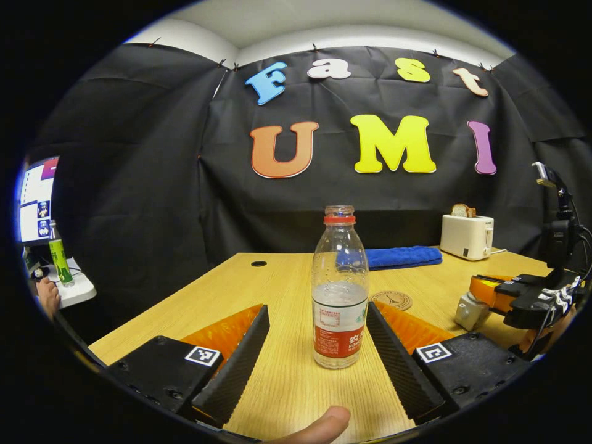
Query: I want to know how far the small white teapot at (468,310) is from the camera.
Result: The small white teapot at (468,310) sits 6.4 inches from the camera.
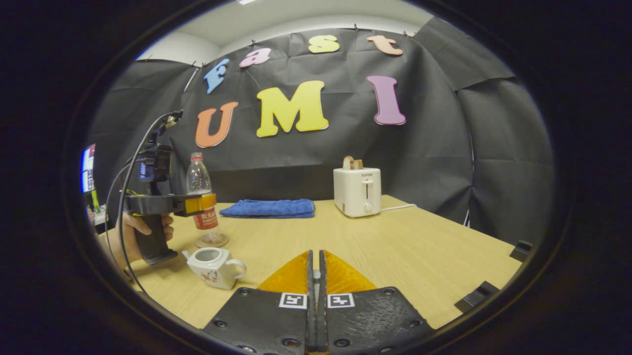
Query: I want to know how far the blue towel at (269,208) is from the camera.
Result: The blue towel at (269,208) sits 20.6 inches from the camera.
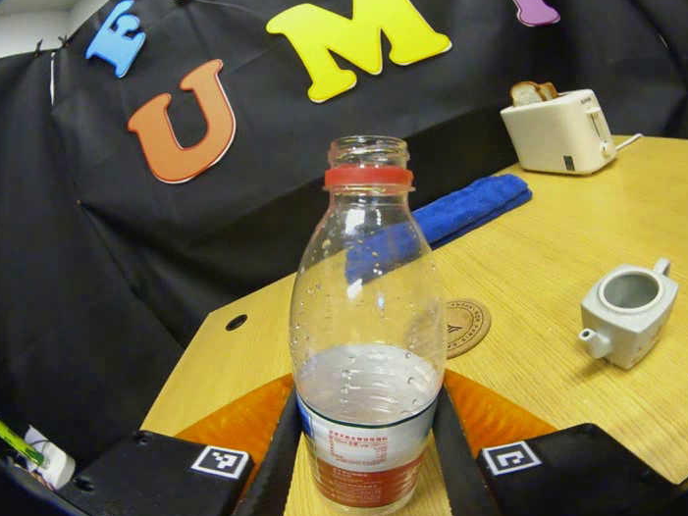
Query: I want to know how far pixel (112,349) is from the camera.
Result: Pixel (112,349) sits 23.4 inches from the camera.
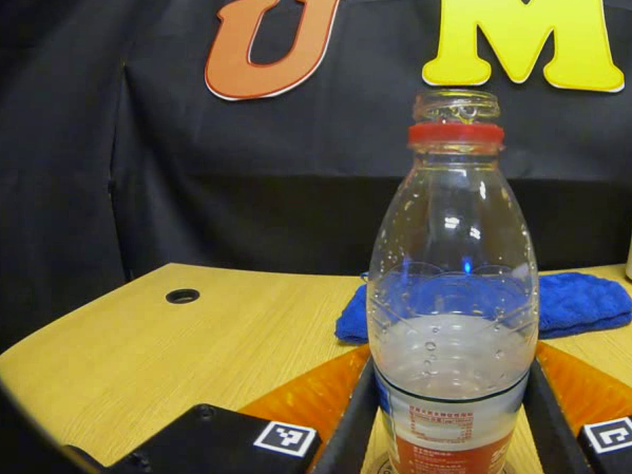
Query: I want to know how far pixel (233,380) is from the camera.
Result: Pixel (233,380) sits 11.1 inches from the camera.
